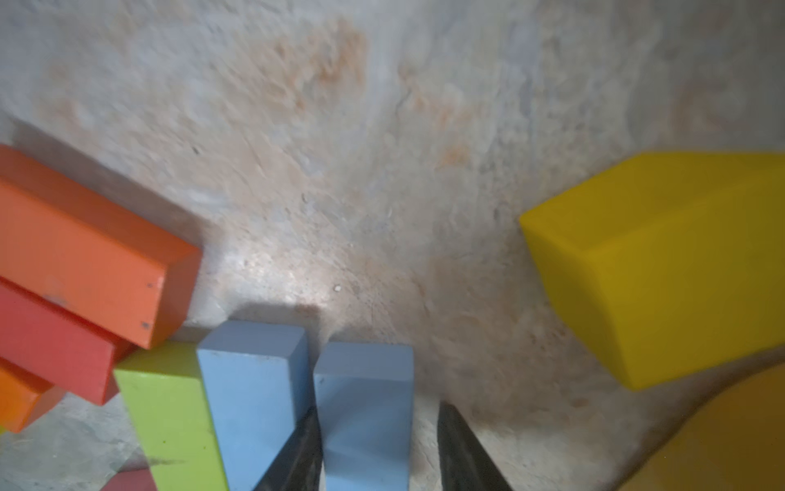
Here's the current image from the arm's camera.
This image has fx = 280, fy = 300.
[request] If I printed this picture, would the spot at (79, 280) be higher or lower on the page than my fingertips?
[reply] Higher.
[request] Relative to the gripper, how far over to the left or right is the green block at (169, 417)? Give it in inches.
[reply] Left 2.8 inches.
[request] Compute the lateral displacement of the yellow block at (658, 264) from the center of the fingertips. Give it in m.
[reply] Right 0.044 metres.
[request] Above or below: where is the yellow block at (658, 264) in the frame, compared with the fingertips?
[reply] Above.
